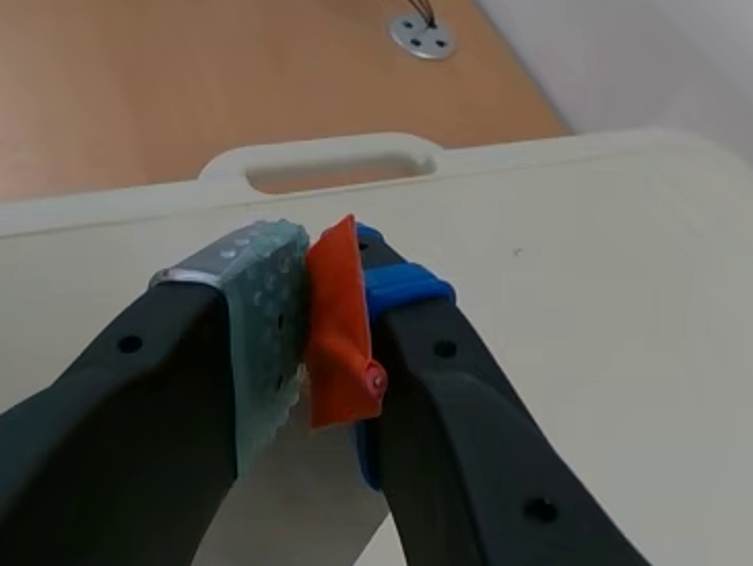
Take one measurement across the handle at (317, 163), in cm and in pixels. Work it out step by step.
Physical size ≈ 12.8 cm
Endpoints: (200, 177), (444, 150)
Size in the image = √((444 - 200)² + (177 - 150)²) = 245 px
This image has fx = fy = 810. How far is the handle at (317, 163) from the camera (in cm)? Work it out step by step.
Depth = focal length · physical size / size in the image = 810 · 12.8 / 245 = 42.3 cm
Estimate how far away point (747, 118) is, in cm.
64.8
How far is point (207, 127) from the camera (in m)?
0.700
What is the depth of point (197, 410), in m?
0.095
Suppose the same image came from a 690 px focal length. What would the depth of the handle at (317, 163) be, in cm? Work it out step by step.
Depth = focal length · physical size / size in the image = 690 · 12.8 / 245 = 36.0 cm
